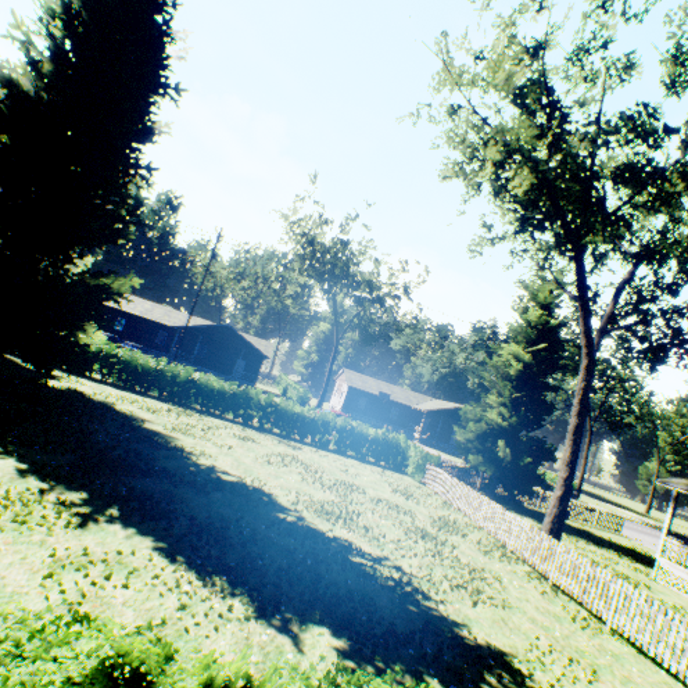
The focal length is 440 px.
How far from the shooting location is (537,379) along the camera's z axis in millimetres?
29946

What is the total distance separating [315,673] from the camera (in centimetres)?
375

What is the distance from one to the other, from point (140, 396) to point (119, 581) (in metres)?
19.6

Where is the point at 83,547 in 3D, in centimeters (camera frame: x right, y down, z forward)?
(-452, 356, 773)

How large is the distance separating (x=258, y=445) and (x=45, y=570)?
15083 millimetres

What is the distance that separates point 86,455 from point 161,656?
35.4ft

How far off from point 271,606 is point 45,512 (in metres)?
4.70

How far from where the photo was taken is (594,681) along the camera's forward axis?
879 centimetres

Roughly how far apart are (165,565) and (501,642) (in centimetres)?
701

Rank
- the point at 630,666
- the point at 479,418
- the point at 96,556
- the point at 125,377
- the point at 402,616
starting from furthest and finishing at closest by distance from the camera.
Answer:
the point at 479,418
the point at 125,377
the point at 630,666
the point at 402,616
the point at 96,556

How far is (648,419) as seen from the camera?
7424 cm

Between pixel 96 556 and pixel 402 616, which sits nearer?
pixel 96 556

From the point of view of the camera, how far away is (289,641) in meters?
6.92

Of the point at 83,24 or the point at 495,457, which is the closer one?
the point at 83,24

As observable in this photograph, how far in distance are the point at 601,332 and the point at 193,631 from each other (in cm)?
1842

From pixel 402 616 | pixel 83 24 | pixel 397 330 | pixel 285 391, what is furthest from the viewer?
pixel 285 391

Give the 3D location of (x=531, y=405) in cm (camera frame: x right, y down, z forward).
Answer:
(1296, 434, 3031)

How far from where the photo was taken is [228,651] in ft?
20.5

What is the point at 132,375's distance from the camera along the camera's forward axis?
26080mm

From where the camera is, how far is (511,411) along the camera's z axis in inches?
1186

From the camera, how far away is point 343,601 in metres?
8.76

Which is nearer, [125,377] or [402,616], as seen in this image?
[402,616]

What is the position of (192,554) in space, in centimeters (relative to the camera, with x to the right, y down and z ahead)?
(-299, 417, 873)
